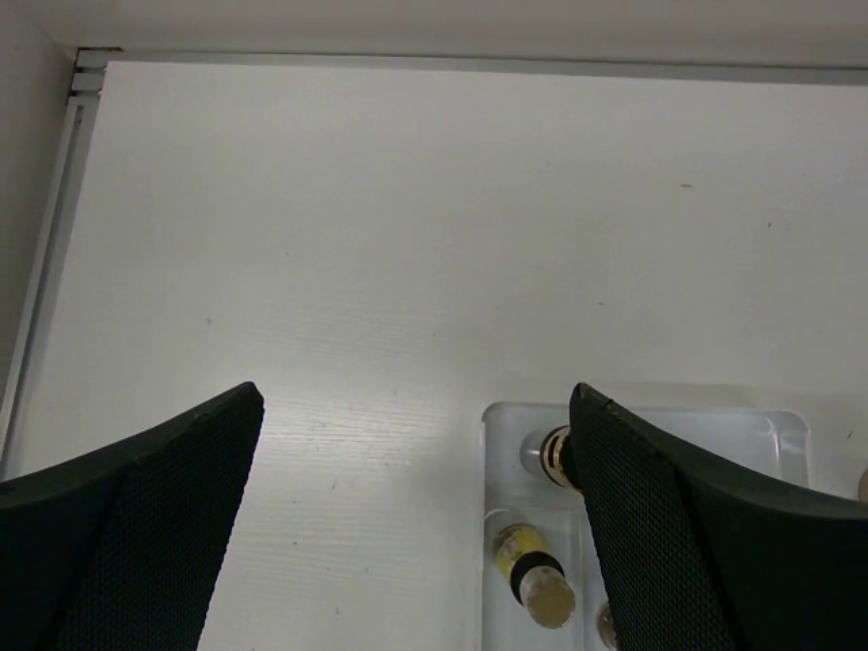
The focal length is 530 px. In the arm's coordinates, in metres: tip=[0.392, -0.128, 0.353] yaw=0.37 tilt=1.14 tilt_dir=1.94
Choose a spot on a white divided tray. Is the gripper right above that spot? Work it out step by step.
White divided tray: at (766, 441)
Spot straight below the gripper: (426, 444)
Error right in the image ~ 0.301 m
Error up in the image ~ 0.004 m
Image right, in the arm's axes = (cos(yaw), sin(yaw)) = (cos(0.37), sin(0.37)) = (0.932, 0.362)
Image up, in the arm's axes = (-sin(yaw), cos(yaw)) = (-0.362, 0.932)
Move = error right * image right + error up * image up = 0.301 * (0.932, 0.362) + 0.004 * (-0.362, 0.932) = (0.279, 0.113) m
Target = tip + move = (0.392, -0.128) + (0.279, 0.113) = (0.671, -0.015) m
Length of the move = sqrt(0.279**2 + 0.113**2) = 0.301 m
Lined up (within 0.02 m)? 0.301 >= 0.02, so no
